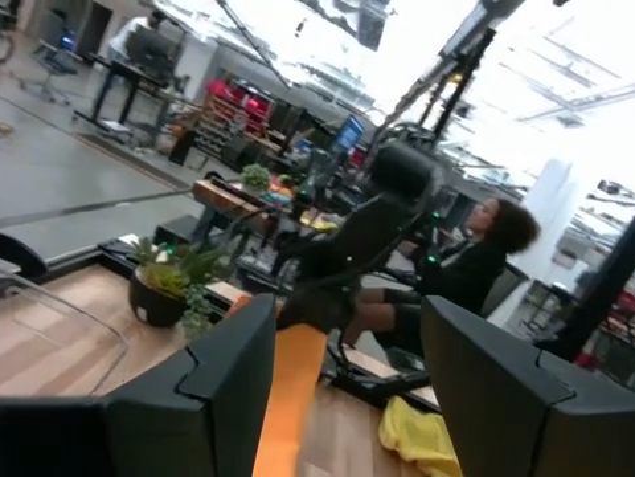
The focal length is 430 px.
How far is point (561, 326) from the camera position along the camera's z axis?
2.159 ft

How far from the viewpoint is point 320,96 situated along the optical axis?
5133 mm

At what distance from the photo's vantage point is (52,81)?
517.1 cm

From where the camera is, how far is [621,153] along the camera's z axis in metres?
4.39

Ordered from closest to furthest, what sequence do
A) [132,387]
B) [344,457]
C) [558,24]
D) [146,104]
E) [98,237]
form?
[132,387], [344,457], [98,237], [558,24], [146,104]

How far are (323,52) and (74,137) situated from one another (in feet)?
9.81

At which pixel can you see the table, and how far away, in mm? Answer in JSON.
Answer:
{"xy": [61, 341], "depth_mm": 486}

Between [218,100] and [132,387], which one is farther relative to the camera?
[218,100]

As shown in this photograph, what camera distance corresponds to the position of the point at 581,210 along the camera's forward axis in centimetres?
465.7

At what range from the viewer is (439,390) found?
0.304 ft

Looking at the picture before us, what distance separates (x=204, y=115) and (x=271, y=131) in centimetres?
86.7

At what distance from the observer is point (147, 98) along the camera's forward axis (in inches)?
206.34

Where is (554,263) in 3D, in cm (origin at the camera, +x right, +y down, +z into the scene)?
(263.7, 27.2, 473.3)

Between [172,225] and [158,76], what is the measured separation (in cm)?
345.7

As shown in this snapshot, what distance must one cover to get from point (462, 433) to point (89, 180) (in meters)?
4.19

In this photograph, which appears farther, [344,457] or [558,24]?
[558,24]

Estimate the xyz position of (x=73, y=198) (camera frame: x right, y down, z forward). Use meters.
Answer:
(-1.851, -0.306, 3.230)

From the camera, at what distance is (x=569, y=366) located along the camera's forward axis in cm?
6.8
